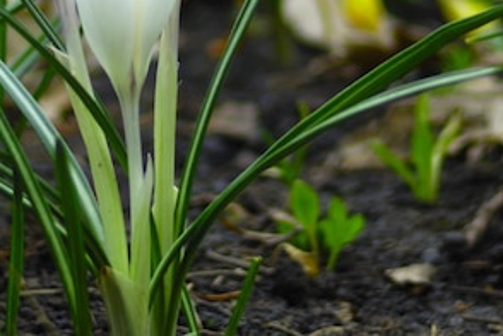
[request] Next: overall length of the green sprout located at (423, 153). Round it. Tell me briefly.
[reply] Around 3cm long.
[request] the green sprout located at (423, 153), width
Round it. Tell me briefly.
[reply] Somewhere near 2cm.
[request] Let me check the distance from the flower stem located at (93, 138) to the green sprout located at (423, 153). Round it. Tell me briefly.
[reply] They're about 18cm apart.
[request] Is it the flower stem located at (93, 138) or the green sprout located at (423, 153) that's closer to the camera? Tell me briefly.
[reply] The closer one is the flower stem.
